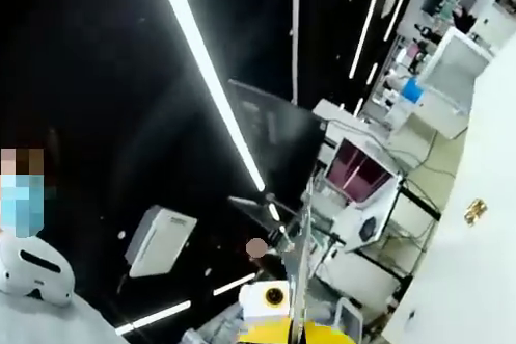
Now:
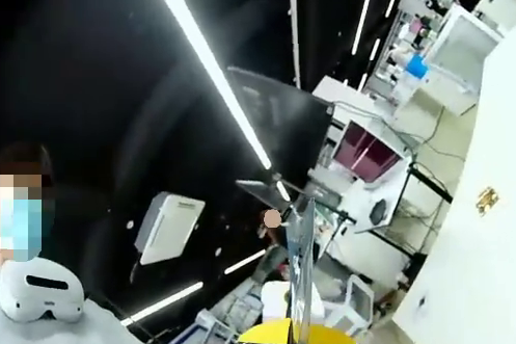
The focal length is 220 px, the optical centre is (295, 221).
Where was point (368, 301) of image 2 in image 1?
[357, 325]
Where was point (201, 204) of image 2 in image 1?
[193, 221]
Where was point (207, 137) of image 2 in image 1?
[203, 154]
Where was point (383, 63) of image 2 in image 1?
[379, 88]
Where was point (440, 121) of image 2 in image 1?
[433, 145]
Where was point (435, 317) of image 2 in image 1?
[425, 329]
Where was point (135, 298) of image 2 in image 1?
[121, 312]
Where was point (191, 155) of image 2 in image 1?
[186, 171]
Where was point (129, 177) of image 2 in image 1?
[124, 186]
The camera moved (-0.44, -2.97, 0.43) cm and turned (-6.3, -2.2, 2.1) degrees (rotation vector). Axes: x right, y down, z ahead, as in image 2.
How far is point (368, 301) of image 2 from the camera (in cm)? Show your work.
Match in image 1: (357, 325)
Lens distortion: too large to triangulate
Depth ≈ 145.3 cm
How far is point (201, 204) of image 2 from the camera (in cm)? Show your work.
Match in image 1: (193, 221)
Lens distortion: too large to triangulate
Depth ≈ 273.4 cm
